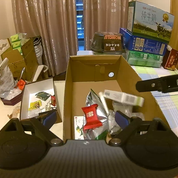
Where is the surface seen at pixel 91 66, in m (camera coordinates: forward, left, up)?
(0.406, -0.010, 0.090)

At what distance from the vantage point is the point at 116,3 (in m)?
1.012

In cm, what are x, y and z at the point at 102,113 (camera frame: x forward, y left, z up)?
(27.0, -3.7, -6.7)

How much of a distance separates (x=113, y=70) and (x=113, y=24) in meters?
1.218

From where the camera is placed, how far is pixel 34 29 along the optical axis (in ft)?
4.044

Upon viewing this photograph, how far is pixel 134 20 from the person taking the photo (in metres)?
0.395

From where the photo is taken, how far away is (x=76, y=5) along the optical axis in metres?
1.061

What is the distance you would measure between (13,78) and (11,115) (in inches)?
16.81

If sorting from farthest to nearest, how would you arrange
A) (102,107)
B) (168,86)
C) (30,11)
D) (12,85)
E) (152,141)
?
(30,11)
(12,85)
(102,107)
(168,86)
(152,141)

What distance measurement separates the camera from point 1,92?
2.083 feet

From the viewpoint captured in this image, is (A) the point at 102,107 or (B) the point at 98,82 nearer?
(A) the point at 102,107

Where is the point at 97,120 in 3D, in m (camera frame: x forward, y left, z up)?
(0.235, -0.019, -0.075)

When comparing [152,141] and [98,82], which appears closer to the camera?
[152,141]

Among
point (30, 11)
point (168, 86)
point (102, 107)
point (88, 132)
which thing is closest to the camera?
point (168, 86)

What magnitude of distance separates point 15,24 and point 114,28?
159.4cm

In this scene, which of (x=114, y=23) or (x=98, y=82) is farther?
(x=114, y=23)

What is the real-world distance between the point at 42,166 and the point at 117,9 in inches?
63.77

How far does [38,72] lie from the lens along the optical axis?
113.1 cm

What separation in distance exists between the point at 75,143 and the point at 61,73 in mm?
1828

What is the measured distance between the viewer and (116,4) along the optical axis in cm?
103.1

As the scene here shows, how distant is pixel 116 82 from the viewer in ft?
1.503

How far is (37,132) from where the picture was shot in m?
0.071

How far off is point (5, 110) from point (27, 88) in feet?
0.951
